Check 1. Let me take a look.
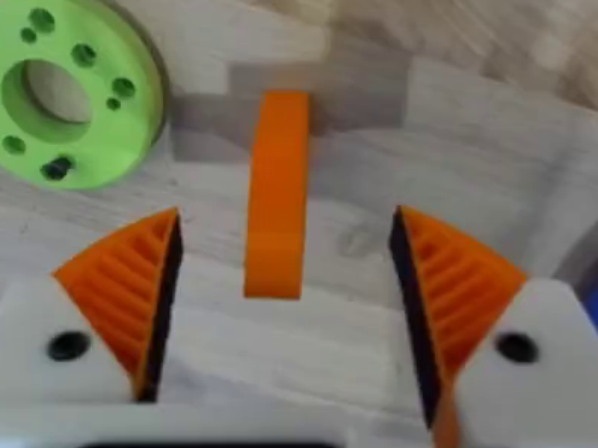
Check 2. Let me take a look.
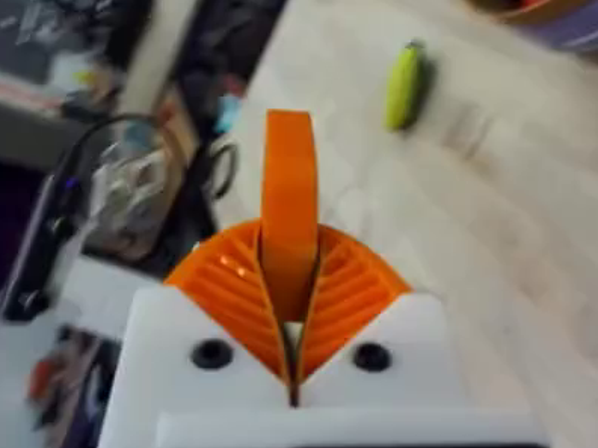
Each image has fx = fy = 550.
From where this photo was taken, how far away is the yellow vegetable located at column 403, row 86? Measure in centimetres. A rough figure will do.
54

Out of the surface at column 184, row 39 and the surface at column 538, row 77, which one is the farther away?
surface at column 184, row 39

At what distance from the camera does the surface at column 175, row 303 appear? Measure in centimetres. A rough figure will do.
16

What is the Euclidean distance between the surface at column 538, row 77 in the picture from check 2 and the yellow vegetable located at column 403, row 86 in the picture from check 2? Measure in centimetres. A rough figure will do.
13

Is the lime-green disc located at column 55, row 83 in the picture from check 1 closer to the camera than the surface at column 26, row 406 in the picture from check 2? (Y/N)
Y

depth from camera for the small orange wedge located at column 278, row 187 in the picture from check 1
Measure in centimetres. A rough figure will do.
19

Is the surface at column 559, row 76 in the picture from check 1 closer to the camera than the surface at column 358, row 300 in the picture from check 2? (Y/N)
N

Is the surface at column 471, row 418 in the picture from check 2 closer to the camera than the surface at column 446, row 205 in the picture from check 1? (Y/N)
Y

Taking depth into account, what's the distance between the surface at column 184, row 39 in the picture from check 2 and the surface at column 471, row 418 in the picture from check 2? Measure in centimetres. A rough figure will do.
197

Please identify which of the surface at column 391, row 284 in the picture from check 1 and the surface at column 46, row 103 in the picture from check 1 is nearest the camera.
surface at column 46, row 103 in the picture from check 1

